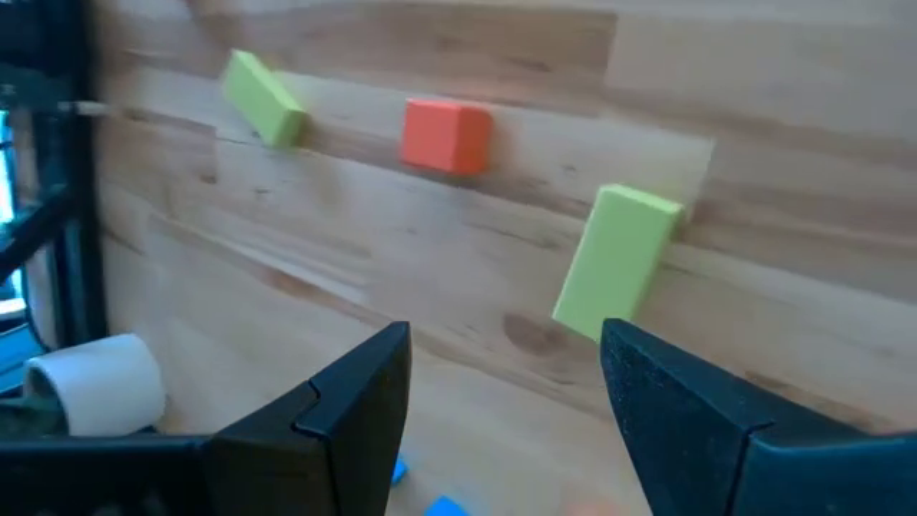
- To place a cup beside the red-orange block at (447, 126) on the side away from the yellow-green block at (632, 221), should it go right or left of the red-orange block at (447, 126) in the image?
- left
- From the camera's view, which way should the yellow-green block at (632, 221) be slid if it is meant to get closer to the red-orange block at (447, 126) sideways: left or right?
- left
